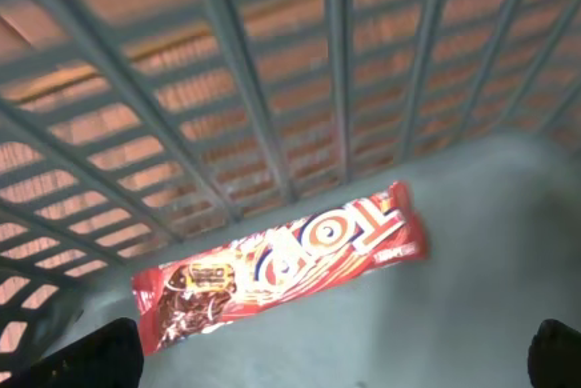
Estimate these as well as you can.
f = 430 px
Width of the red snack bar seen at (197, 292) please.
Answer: 4.2 centimeters
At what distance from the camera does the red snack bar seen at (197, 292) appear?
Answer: 24.6 centimeters
